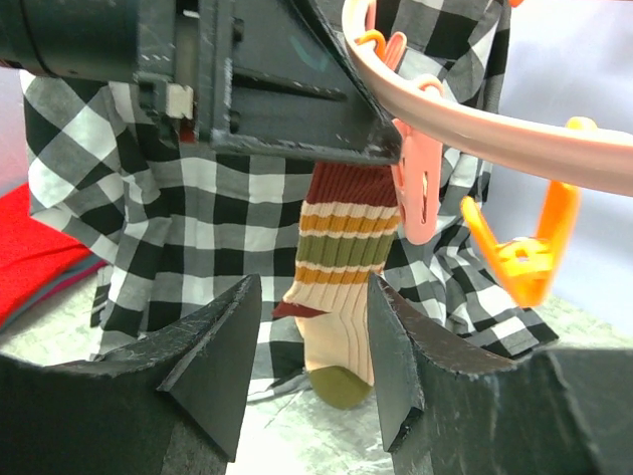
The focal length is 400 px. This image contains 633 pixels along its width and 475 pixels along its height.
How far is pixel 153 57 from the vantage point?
11.7 cm

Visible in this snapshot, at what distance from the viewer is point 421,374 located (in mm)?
67

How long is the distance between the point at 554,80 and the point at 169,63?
0.420m

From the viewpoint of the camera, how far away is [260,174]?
43.6 cm

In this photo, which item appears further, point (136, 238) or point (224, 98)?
point (136, 238)

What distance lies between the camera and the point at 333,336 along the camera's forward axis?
1.229ft

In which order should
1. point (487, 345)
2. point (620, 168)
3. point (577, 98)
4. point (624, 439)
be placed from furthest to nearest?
point (487, 345) > point (577, 98) > point (620, 168) > point (624, 439)

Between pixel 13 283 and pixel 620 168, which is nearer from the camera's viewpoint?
pixel 620 168

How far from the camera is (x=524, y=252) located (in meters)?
0.119

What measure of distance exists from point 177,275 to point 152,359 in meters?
0.454

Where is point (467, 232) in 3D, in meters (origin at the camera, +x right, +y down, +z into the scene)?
(0.203, -0.007, 0.525)

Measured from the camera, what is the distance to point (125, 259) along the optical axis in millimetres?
448

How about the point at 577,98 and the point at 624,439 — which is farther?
the point at 577,98

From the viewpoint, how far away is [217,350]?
93mm

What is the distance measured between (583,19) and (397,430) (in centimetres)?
43.8

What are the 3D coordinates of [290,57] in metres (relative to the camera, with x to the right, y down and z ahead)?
(-0.009, -0.065, 0.142)

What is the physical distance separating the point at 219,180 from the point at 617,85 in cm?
41.2

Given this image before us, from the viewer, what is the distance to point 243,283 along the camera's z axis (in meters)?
0.134

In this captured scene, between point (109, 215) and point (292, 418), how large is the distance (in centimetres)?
29.7

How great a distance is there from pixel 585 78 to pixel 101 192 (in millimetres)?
507

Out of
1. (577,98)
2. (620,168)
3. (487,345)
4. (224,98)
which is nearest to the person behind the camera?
(620,168)

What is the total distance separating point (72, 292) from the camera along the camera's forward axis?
1.780 feet

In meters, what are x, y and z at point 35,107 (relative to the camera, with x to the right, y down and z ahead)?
(-0.232, -0.107, 0.328)
